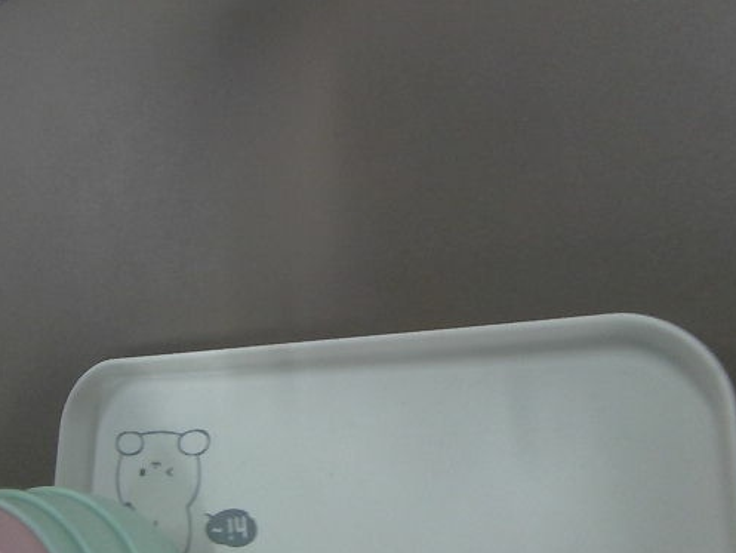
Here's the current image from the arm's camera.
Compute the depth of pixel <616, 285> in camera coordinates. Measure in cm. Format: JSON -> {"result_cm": 26.1}
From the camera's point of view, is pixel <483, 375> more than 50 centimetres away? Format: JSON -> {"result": false}
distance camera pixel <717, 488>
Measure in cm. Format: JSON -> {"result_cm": 23.1}
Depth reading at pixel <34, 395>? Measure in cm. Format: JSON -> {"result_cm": 38.5}
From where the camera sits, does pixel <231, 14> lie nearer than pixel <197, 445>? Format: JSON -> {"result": false}
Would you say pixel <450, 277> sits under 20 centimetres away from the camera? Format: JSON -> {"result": false}
